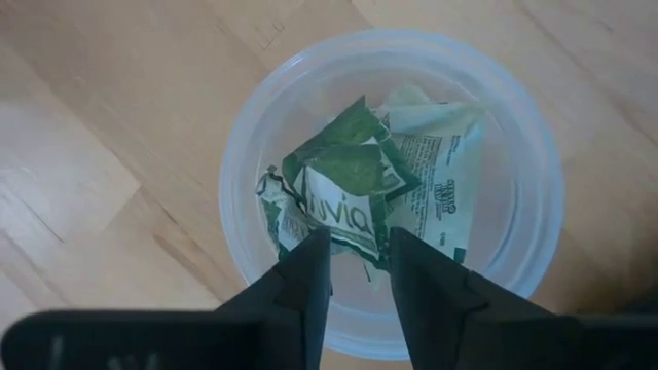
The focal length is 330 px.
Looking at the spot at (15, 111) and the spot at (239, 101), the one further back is the spot at (15, 111).
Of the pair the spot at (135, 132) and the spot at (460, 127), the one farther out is the spot at (135, 132).
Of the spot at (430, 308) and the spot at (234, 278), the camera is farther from the spot at (234, 278).
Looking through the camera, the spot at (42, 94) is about one hundred eighty-two millimetres away.
